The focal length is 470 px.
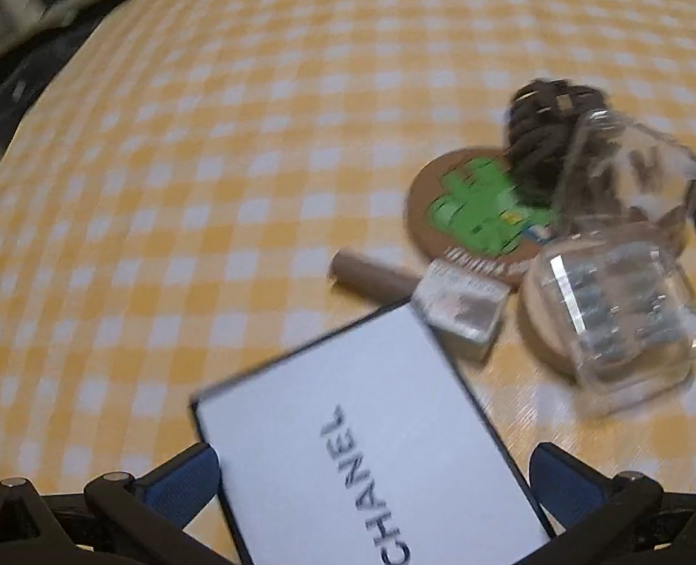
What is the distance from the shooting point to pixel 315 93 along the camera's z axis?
326 millimetres

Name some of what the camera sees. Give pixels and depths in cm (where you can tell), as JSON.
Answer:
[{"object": "green cactus", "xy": [475, 211], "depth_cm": 24.7}, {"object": "small clear cube", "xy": [460, 307]}, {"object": "white box", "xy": [349, 414], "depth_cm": 14.1}, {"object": "coiled black cable", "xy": [546, 129]}, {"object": "brown tube", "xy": [368, 272], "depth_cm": 22.7}]

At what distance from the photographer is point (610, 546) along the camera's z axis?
0.205ft

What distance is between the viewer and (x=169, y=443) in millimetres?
208

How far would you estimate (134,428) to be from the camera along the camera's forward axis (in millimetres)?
215

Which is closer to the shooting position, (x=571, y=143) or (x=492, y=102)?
(x=571, y=143)

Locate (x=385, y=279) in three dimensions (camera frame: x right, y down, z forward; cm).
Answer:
(1.8, -0.2, 22.4)

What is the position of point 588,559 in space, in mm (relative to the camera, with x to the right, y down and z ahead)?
(38, 43, 59)

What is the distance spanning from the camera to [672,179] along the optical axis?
0.198 m

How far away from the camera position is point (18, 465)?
0.215 meters

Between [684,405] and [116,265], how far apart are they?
0.327 m

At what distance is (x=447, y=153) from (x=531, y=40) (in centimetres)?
15.8

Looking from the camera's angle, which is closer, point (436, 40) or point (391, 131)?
point (391, 131)

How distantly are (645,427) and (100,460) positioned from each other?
26.8 centimetres

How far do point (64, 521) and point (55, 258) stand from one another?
26.9cm

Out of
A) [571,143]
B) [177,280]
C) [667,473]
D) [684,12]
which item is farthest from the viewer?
[684,12]

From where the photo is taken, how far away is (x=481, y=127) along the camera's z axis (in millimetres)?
288

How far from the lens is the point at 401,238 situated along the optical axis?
0.251 m
